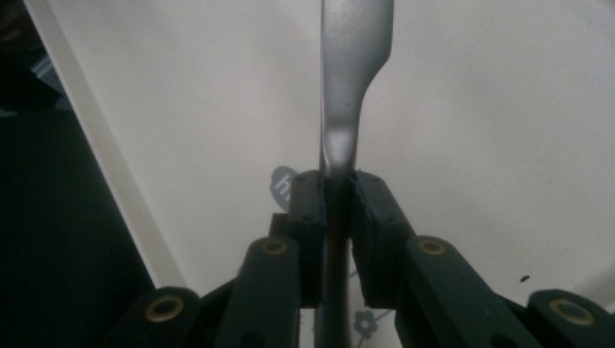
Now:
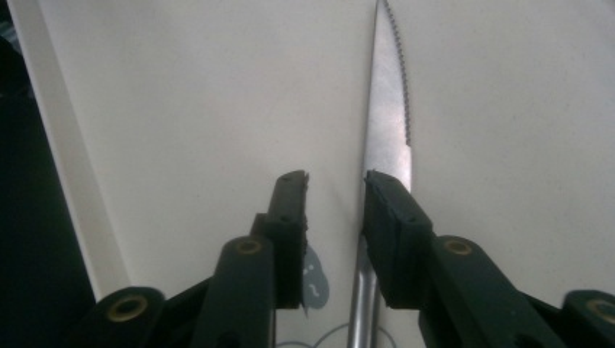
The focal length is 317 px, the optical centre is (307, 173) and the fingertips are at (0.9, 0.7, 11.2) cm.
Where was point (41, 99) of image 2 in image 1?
[74, 101]
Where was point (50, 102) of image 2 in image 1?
[81, 103]
